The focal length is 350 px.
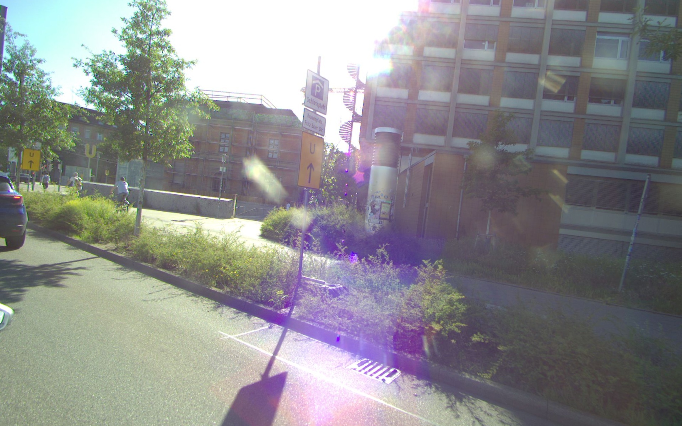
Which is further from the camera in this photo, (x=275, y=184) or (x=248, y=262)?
(x=275, y=184)

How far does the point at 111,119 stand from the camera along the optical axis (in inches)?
361

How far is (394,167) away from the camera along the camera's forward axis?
463 inches

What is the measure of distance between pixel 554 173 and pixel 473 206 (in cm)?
410

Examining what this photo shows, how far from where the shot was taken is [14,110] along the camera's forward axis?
1459cm

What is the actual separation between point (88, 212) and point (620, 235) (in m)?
22.0

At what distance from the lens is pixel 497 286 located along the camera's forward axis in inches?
353

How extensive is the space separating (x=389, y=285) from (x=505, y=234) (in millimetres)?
14201

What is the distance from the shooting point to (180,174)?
45.0 meters

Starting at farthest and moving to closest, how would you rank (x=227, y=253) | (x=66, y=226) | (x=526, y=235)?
(x=526, y=235)
(x=66, y=226)
(x=227, y=253)

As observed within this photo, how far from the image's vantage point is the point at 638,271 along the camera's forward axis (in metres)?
9.52

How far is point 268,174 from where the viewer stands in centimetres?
4913

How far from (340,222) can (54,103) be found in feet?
46.5

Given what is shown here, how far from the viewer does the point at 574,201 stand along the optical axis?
56.6 ft

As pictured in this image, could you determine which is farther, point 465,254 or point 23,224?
point 465,254

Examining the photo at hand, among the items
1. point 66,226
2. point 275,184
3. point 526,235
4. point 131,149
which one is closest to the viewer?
point 131,149

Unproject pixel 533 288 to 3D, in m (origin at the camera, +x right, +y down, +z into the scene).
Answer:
(4.92, 1.65, 9.04)

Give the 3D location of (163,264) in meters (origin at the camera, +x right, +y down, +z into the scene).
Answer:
(-3.59, 0.81, 7.04)

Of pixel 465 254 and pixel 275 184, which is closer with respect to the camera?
pixel 465 254

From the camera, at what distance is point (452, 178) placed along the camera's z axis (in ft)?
59.3

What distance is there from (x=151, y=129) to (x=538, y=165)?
55.3 feet

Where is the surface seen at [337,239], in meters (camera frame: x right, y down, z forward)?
(-0.17, 0.54, 11.68)

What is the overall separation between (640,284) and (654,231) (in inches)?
420
